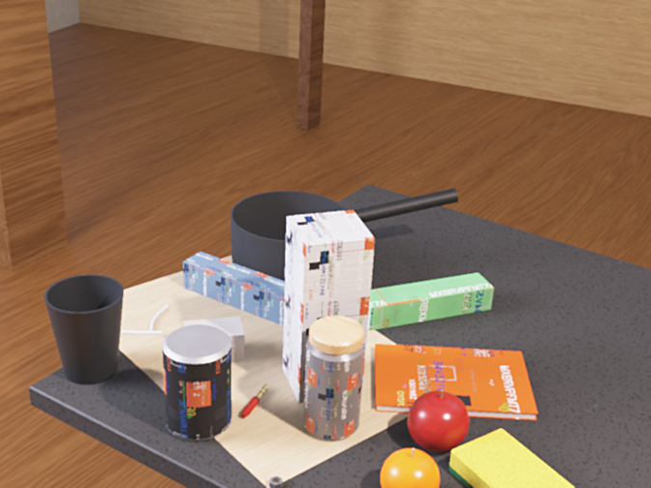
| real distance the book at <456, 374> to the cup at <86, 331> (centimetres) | 44.7 |
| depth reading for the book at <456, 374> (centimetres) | 113.4 |
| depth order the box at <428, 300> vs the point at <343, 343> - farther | box at <428, 300> |
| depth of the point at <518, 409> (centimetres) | 107.6 |
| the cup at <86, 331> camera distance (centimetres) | 105.6 |
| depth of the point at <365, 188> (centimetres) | 165.6 |
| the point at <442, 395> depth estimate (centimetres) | 100.0 |
